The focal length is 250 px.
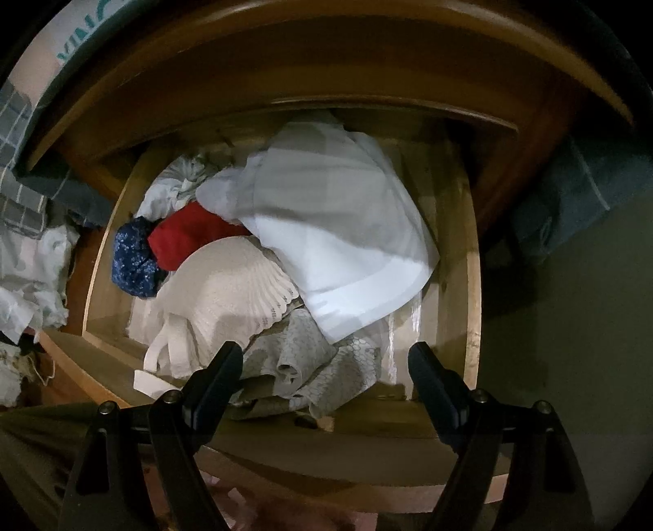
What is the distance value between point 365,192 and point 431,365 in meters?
0.13

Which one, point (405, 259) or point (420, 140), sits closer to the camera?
point (405, 259)

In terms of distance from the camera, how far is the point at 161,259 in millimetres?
202

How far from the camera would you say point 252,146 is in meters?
0.28

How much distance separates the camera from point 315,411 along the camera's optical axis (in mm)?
122

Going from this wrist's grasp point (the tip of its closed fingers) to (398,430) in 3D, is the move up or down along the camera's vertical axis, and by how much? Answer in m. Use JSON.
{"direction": "down", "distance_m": 0.052}

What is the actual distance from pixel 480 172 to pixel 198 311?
0.733 ft

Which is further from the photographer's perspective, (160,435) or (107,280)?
(107,280)

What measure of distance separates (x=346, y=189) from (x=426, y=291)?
111 mm

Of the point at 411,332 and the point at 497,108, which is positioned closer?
the point at 497,108

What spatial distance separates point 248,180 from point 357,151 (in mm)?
88

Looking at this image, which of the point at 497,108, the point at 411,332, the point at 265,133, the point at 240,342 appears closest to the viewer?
the point at 497,108

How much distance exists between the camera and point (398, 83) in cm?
9.2

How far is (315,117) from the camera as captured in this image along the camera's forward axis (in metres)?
0.18

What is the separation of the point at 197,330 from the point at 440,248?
0.21 metres

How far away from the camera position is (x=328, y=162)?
176mm

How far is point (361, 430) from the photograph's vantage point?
0.411ft

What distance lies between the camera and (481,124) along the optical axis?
4.03 inches

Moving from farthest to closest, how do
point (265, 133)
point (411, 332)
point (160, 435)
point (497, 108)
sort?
point (265, 133)
point (411, 332)
point (497, 108)
point (160, 435)

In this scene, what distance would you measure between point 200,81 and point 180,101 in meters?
0.02

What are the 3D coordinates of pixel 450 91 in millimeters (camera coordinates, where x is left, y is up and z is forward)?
(-61, 91, 87)

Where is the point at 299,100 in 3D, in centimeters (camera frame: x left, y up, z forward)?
(1.4, 9.6, 11.2)

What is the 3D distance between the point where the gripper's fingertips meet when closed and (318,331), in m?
0.02

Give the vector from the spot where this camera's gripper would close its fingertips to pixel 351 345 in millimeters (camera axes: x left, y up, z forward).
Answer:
(-15, -6, 25)

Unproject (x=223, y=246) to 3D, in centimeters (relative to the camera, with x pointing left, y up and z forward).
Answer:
(7.8, 2.4, 18.2)

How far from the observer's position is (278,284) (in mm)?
167

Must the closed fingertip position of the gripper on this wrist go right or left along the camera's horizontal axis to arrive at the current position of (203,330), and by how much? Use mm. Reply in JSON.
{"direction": "left", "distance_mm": 77}
